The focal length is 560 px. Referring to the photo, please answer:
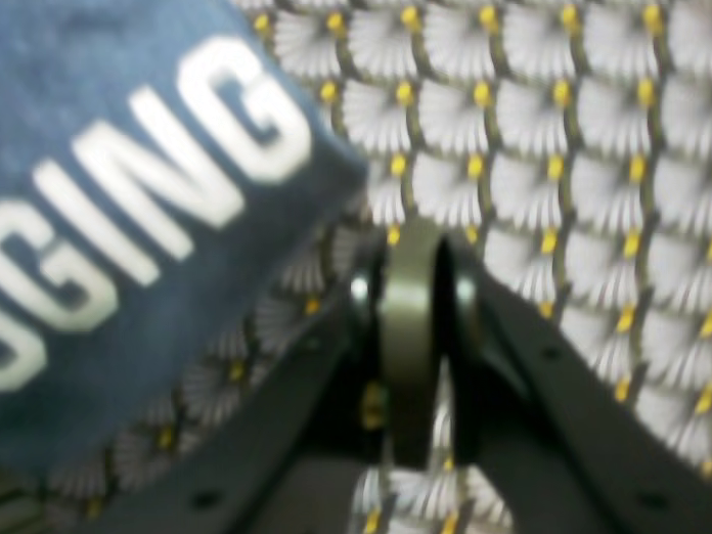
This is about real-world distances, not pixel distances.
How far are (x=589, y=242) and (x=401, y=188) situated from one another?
0.228 feet

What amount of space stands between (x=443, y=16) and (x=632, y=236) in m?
0.104

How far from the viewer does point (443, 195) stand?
0.661 ft

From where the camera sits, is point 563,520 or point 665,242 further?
point 665,242

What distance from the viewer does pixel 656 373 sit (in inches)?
7.02

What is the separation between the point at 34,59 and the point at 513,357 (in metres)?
0.140

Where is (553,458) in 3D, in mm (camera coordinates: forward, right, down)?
(65, 24, 24)

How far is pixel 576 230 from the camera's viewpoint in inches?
7.45

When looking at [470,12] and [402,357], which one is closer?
[402,357]

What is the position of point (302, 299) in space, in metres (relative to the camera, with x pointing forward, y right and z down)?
(0.210, -0.019, 0.012)

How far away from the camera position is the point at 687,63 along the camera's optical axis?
184 mm

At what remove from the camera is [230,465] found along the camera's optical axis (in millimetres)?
64

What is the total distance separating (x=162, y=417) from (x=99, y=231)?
3.92 inches

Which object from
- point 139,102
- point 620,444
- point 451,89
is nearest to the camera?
point 620,444

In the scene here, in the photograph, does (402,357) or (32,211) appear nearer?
(402,357)

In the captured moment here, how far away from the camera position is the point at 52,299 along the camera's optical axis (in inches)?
5.96

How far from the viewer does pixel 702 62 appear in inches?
7.21

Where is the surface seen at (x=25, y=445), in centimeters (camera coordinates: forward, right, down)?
(16.4, -9.0, 5.0)

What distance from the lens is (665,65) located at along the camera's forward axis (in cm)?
18.6

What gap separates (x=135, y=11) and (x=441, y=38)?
104 mm

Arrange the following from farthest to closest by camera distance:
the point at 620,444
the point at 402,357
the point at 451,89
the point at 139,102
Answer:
the point at 451,89 → the point at 139,102 → the point at 402,357 → the point at 620,444

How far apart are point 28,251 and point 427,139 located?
12.6 centimetres

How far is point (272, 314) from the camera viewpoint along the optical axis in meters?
0.213
